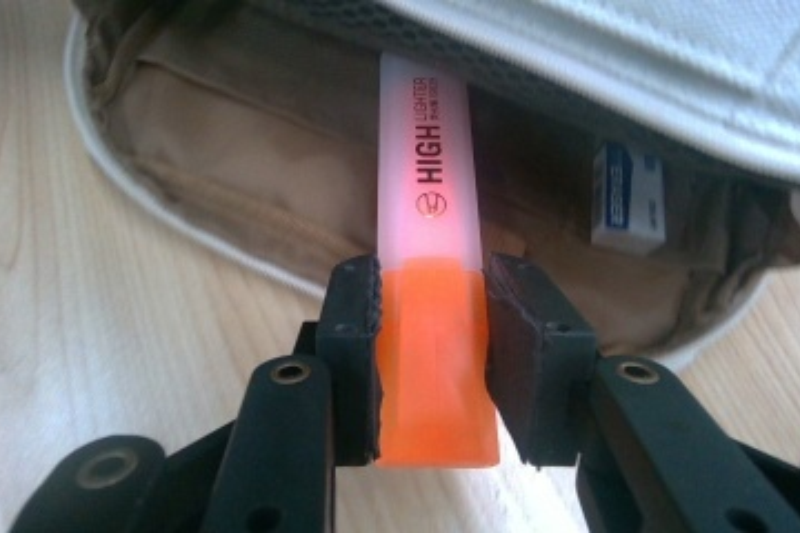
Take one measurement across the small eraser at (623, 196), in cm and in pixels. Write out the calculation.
Real span ≈ 2.0 cm
Opposite edges: (594, 196), (663, 196)
Apparent span = 663 − 594 = 69 px
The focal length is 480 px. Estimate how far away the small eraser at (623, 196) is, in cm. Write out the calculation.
Distance from the camera = focal length × real span ÷ apparent span = 480 × 2.0 ÷ 69 = 13.9 cm
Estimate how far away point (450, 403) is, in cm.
7.7
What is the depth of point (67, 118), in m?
0.169
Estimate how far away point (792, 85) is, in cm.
8.0
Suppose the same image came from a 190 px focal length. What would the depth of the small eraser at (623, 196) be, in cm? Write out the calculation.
Distance from the camera = focal length × real span ÷ apparent span = 190 × 2.0 ÷ 69 = 5.5 cm
